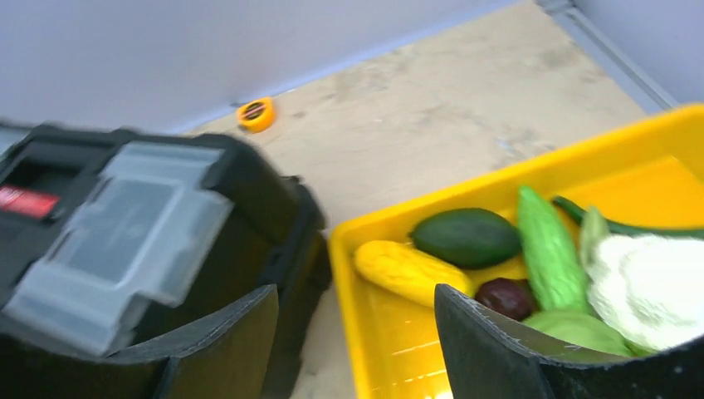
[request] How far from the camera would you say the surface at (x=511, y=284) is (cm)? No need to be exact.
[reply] Approx. 31 centimeters
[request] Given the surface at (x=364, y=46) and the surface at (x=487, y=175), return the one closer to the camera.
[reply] The surface at (x=487, y=175)
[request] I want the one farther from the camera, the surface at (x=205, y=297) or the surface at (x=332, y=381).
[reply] The surface at (x=332, y=381)
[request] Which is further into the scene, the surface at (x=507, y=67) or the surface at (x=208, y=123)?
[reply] The surface at (x=208, y=123)
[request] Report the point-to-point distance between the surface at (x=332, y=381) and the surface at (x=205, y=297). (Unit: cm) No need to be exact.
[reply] Approx. 18 centimeters
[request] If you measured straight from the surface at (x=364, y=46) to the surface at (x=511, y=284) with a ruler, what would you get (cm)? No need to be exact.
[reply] Approx. 45 centimeters
